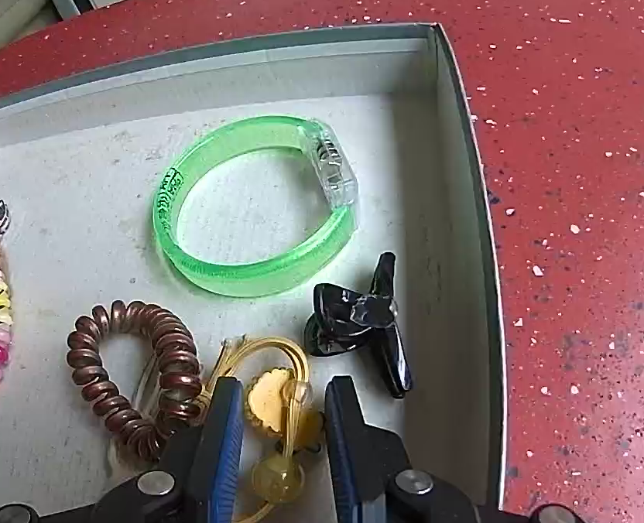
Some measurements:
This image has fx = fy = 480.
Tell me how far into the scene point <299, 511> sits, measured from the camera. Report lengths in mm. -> Roughly 119 mm.
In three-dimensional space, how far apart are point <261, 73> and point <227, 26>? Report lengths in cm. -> Roughly 9.6 cm.
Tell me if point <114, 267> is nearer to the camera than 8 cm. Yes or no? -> No.
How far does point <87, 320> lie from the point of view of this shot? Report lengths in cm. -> Roughly 14.1 cm.
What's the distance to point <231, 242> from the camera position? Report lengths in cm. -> Roughly 17.0 cm.
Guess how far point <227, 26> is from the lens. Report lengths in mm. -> Roughly 265 mm.
